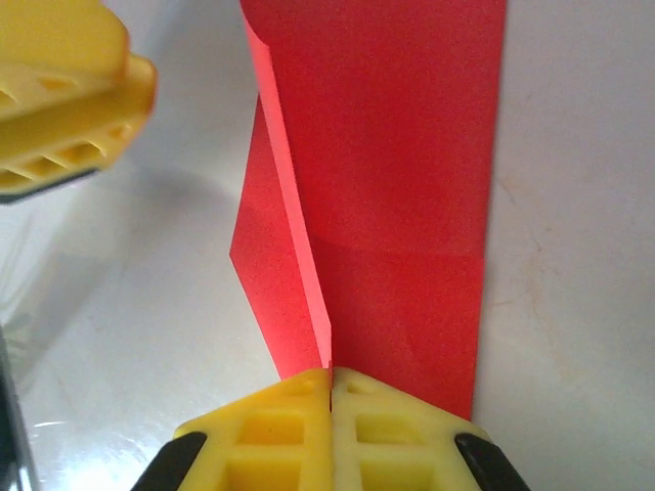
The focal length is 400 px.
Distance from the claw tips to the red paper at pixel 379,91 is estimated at 9 cm.
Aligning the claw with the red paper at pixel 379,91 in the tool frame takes 1 cm right and 6 cm up.
